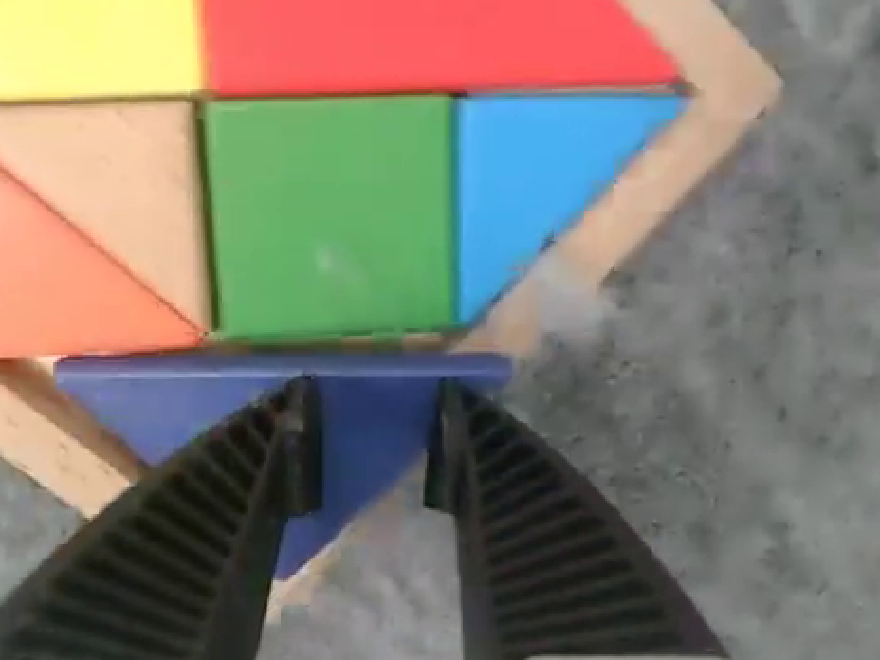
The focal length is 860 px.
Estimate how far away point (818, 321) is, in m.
0.146
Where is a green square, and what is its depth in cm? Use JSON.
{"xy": [330, 190], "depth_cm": 12.4}
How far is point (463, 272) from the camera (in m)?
0.129
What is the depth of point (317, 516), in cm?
13.9
